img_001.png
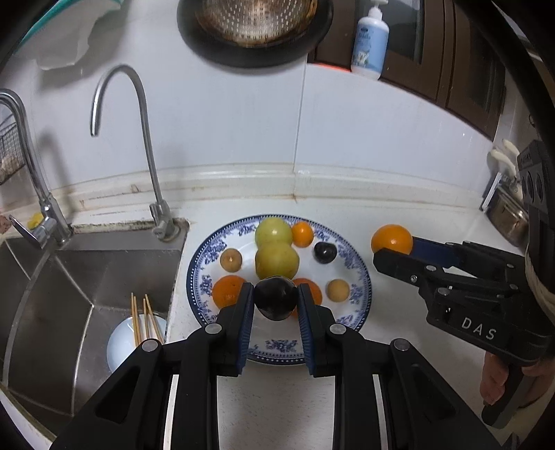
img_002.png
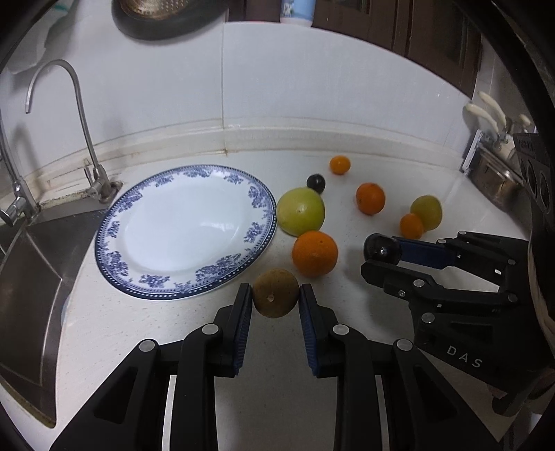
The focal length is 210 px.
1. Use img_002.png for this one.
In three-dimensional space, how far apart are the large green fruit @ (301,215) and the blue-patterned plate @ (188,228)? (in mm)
121 mm
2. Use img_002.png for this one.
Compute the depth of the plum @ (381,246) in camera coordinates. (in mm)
141 mm
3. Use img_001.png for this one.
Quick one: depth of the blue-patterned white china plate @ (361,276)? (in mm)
247 mm
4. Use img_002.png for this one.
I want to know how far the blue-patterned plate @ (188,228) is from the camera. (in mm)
218 mm
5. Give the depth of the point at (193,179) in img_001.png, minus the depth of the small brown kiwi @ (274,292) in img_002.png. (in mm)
240 mm
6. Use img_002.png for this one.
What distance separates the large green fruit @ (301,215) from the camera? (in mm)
195 mm
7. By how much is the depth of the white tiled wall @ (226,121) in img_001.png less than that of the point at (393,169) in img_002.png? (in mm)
76 mm
